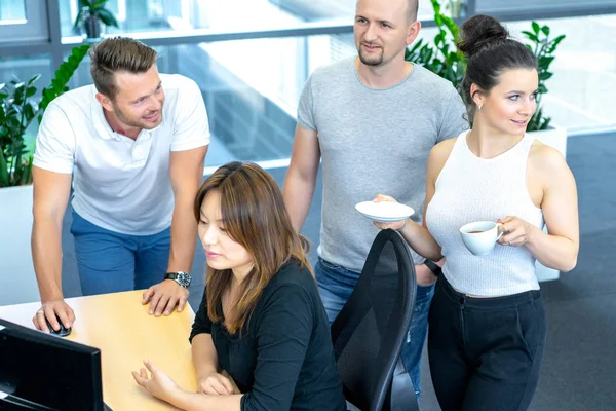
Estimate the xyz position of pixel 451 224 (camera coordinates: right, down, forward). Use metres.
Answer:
(0.35, 0.05, 2.25)

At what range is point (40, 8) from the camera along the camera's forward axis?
5.16 meters

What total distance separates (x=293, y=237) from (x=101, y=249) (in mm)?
1006

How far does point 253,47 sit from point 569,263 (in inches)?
151

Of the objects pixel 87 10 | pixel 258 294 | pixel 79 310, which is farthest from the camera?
pixel 87 10

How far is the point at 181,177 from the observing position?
9.07 feet

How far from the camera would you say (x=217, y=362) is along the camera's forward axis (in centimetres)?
216

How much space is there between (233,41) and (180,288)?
3.31m

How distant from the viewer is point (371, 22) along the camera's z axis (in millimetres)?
2535

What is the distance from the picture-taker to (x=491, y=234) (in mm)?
2049

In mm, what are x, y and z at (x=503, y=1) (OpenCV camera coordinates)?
(1307, -1362, 6105)

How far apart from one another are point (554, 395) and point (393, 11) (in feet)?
5.43

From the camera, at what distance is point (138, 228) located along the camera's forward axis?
2.94 metres

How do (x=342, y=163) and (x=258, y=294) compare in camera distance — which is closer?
(x=258, y=294)

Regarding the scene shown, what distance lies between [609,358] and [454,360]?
5.40 feet

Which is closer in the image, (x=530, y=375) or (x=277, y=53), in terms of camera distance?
(x=530, y=375)

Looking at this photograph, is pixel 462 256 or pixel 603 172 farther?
pixel 603 172

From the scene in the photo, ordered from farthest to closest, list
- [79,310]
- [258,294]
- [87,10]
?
1. [87,10]
2. [79,310]
3. [258,294]

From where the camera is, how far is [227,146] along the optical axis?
19.5 feet

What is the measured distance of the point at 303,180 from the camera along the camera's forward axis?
2791mm

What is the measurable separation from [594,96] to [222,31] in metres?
2.86

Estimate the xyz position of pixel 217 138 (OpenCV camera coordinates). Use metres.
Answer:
(-0.59, -0.44, 5.92)

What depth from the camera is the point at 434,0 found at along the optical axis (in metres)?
4.85
